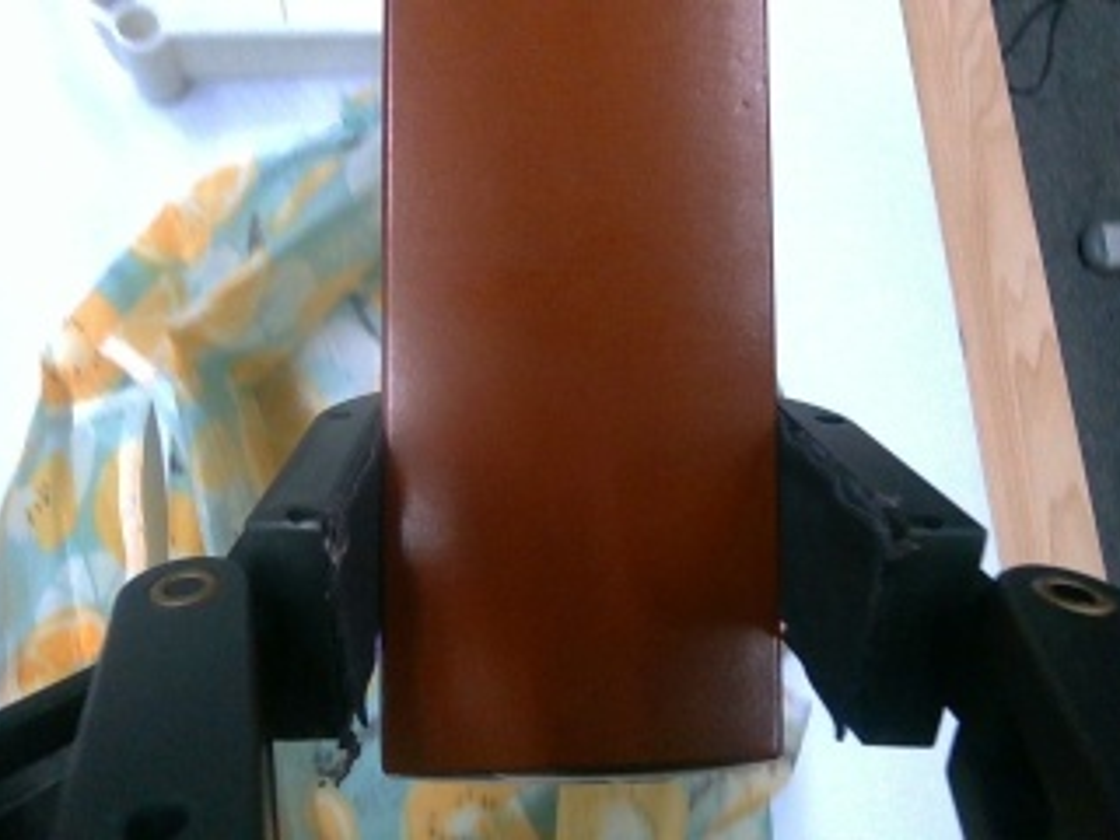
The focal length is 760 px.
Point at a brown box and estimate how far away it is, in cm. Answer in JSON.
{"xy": [582, 351], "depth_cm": 9.0}
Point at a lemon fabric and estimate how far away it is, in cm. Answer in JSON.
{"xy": [180, 400], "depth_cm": 19.4}
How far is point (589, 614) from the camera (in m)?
0.087
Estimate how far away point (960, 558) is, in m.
0.068
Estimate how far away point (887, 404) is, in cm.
33.8
